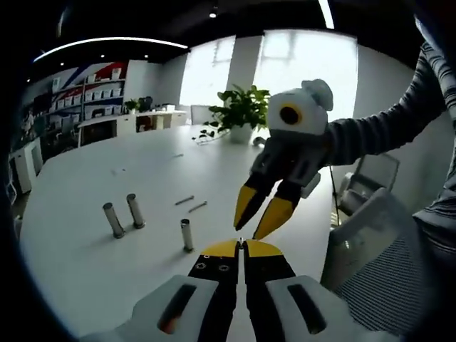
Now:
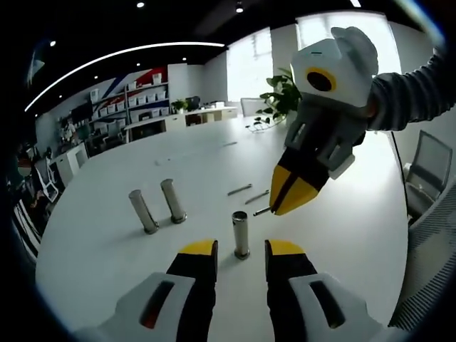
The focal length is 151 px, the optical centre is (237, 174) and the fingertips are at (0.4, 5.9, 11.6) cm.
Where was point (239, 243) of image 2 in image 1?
[186, 241]
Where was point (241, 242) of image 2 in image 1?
[187, 240]
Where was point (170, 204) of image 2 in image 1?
[134, 213]
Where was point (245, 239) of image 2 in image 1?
[189, 238]
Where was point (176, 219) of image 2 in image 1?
[137, 225]
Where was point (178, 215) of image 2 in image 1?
[139, 222]
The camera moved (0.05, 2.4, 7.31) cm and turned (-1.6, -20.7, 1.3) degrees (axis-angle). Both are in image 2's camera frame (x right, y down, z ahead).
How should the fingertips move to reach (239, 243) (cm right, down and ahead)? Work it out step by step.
Same point in image 1: (186, 241)
Lens distortion: too large to triangulate
Estimated depth ~ 14.4 cm
Right of the camera ~ 0.2 cm
Down from the camera ~ 7.1 cm
From the fingertips = (right, down, depth) - fingertips = (0.2, 7.1, 14.4) - (0.4, 5.9, 11.6) = (-0.2, 1.2, 2.8) cm
Between the fingers? no
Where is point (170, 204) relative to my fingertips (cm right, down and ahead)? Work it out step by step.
Same point in image 1: (134, 213)
Lens distortion: too large to triangulate
Estimated depth ~ 19.0 cm
Right of the camera ~ -9.2 cm
Down from the camera ~ 4.1 cm
From the fingertips = (right, down, depth) - fingertips = (-9.2, 4.1, 19.0) - (0.4, 5.9, 11.6) = (-9.6, -1.8, 7.4) cm
Between the fingers? no
